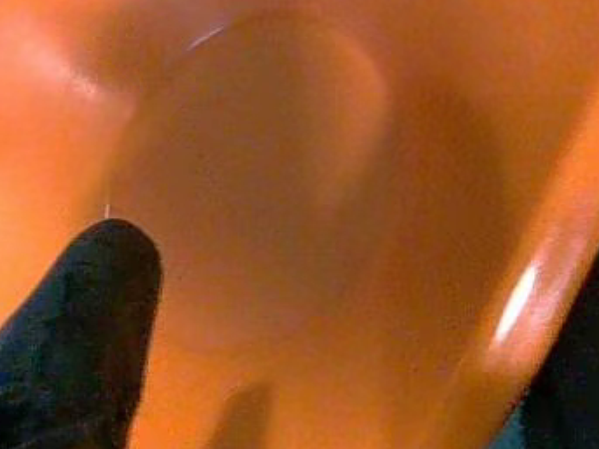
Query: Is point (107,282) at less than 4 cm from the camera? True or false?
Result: False
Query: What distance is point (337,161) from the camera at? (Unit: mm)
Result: Somewhere near 161 mm.
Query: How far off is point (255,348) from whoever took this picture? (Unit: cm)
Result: About 15.6 cm.
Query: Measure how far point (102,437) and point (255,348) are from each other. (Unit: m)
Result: Straight line: 0.087 m.
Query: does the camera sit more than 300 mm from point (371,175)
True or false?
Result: False
